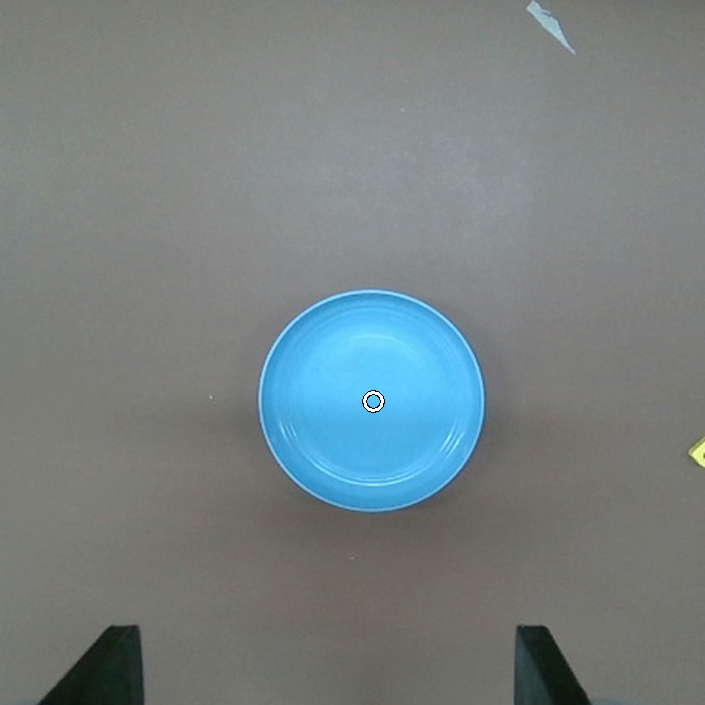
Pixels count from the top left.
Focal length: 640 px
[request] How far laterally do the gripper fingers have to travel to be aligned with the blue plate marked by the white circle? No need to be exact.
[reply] right 13 mm
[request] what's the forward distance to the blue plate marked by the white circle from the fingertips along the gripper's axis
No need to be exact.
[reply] around 412 mm
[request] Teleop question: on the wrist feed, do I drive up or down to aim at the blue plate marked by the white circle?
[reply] up
